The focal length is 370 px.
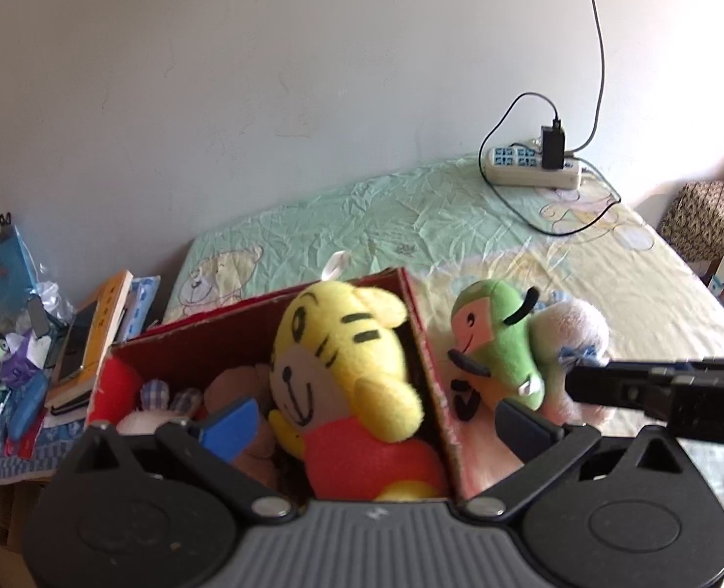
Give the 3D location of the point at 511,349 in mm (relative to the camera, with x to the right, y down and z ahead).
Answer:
(118, 43, 270)

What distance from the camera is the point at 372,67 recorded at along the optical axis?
0.525 m

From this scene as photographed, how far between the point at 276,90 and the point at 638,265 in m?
0.601

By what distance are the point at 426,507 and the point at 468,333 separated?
0.256m

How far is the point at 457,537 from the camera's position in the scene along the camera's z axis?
0.163ft

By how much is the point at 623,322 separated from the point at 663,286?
0.096 metres

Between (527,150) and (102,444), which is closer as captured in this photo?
(102,444)

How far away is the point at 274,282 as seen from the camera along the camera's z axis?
19.95 inches

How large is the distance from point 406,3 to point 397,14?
26 millimetres

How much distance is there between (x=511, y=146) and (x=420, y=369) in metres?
0.544

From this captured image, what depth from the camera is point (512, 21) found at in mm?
470

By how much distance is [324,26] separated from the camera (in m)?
0.467

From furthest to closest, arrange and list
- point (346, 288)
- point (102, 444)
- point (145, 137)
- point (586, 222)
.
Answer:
point (145, 137) > point (586, 222) > point (346, 288) > point (102, 444)

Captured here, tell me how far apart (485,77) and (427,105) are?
123 mm

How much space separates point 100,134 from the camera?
1.639ft

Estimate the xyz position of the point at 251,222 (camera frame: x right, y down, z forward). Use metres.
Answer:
(-0.206, -0.134, 0.654)

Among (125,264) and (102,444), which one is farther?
(125,264)

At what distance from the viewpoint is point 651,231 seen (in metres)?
0.407

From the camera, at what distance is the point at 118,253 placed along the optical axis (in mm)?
669

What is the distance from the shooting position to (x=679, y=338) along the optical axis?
0.286 metres

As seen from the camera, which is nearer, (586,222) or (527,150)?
(586,222)

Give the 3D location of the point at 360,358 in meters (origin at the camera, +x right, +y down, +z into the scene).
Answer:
(-0.001, 0.034, 0.192)

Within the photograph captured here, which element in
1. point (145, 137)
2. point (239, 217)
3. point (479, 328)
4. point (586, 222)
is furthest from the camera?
point (239, 217)
